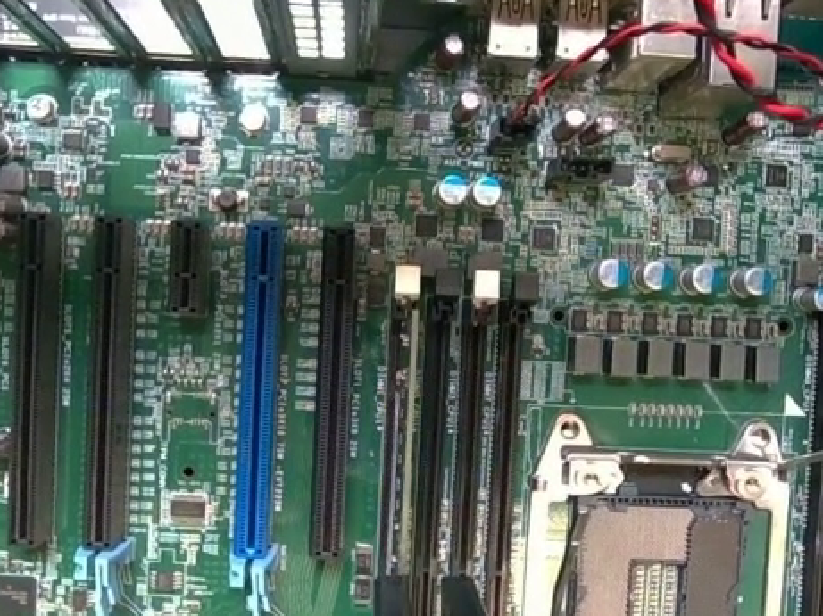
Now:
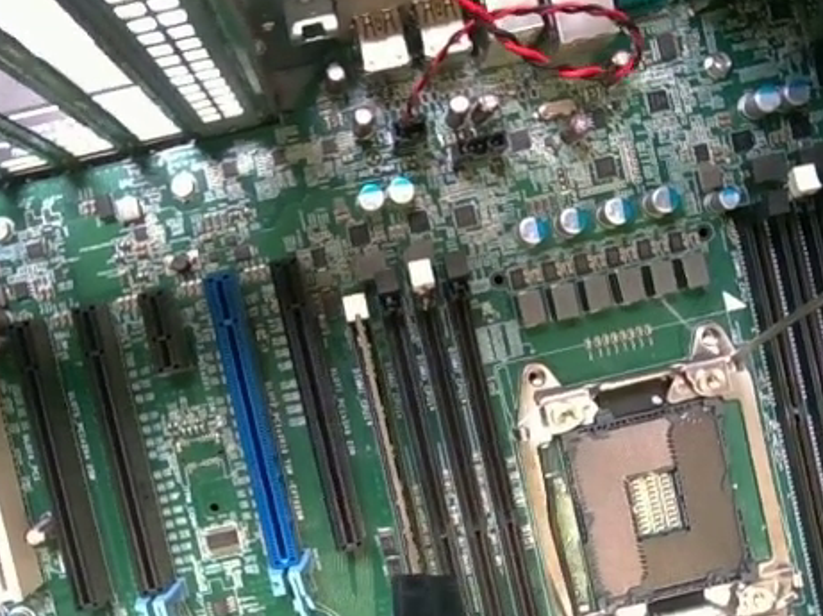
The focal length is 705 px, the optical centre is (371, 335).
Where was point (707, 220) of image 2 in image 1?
[791, 315]
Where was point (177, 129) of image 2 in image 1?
[266, 55]
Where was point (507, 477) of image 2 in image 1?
[510, 526]
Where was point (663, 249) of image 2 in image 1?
[737, 331]
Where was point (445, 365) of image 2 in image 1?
[479, 389]
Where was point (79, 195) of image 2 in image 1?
[138, 96]
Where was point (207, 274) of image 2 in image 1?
[253, 220]
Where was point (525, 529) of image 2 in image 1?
[512, 585]
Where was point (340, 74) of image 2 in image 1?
[458, 48]
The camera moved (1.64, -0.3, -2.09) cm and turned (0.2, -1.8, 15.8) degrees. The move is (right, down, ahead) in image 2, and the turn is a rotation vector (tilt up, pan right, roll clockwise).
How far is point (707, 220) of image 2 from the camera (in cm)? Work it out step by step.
Match in image 1: (791, 315)
Lens distortion: small
Corrected for the turn = (791, 315) rotated by (-0.2, 1.8, -15.8) degrees = (800, 198)
Disparity in x = 800 - 707 = 93 px
Pixels from centre = 800 - 371 = 429 px
Depth = (focal length × move right - pixels from centre × move ahead) / disparity = (705 × 1.64 - 429 × (-2.09)) / 93 = (1156.2 - (-896.61)) / 93 = 2052.81 / 93 = 22.1 cm
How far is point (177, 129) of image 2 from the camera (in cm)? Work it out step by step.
Match in image 1: (266, 55)
Lens distortion: small
Corrected for the turn = (266, 55) rotated by (-0.2, 1.8, -15.8) degrees = (217, 95)
Disparity in x = 217 - 177 = 40 px
Pixels from centre = 217 - 371 = -154 px
Depth = (focal length × move right - pixels from centre × move ahead) / disparity = (705 × 1.64 - (-154) × (-2.09)) / 40 = (1156.2 - 321.86) / 40 = 834.34 / 40 = 20.9 cm
